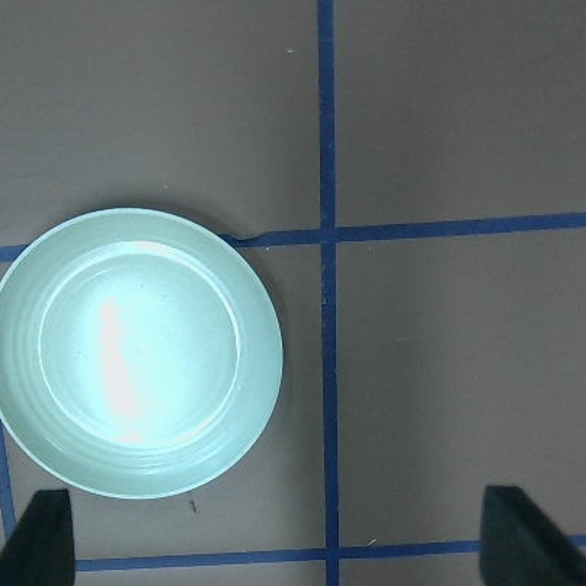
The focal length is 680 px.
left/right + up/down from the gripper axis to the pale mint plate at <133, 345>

8.3 cm left / 3.3 cm down

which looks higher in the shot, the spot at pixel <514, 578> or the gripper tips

the gripper tips

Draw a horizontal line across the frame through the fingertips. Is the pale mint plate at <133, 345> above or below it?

above

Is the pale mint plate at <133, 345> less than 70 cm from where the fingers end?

yes

